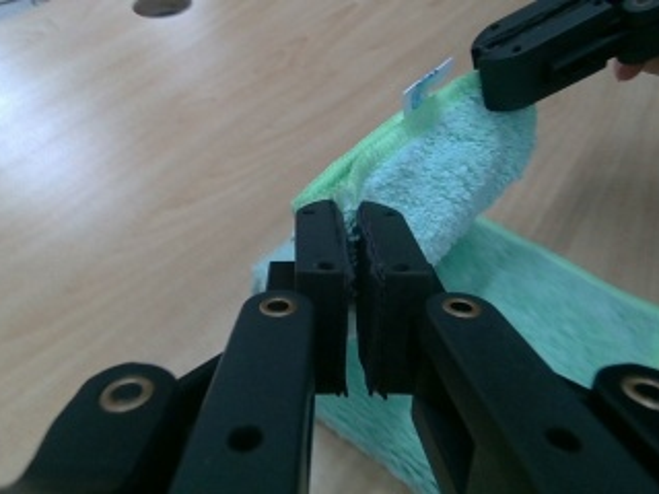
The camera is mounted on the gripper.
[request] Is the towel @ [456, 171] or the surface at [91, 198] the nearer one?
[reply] the towel @ [456, 171]
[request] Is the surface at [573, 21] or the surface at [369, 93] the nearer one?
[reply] the surface at [573, 21]
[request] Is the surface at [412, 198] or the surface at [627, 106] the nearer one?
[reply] the surface at [412, 198]
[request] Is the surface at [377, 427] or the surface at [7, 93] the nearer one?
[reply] the surface at [377, 427]
